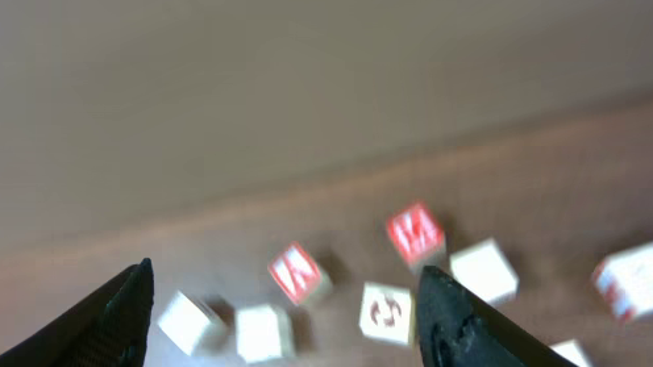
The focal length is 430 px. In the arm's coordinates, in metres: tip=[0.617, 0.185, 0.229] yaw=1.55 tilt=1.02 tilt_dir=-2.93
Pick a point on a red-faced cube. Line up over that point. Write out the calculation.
Red-faced cube: at (415, 233)
Spot straight below the gripper: (408, 356)
Error right in the picture ≈ 0.017 m
Error up in the picture ≈ 0.073 m
Picture right, in the arm's axes = (cos(yaw), sin(yaw)) = (cos(1.55), sin(1.55)) = (0.021, 1.000)
Picture up, in the arm's axes = (-sin(yaw), cos(yaw)) = (-1.000, 0.021)
Move = error right × picture right + error up × picture up = 0.017 × (0.021, 1.000) + 0.073 × (-1.000, 0.021) = (-0.073, 0.019) m
Goal = tip + move = (0.617, 0.185) + (-0.073, 0.019) = (0.544, 0.204) m
Distance to move = √((-0.073)² + 0.019²) = 0.075 m
Lined up already (within 0.02 m)? 0.075 ≥ 0.02, so no
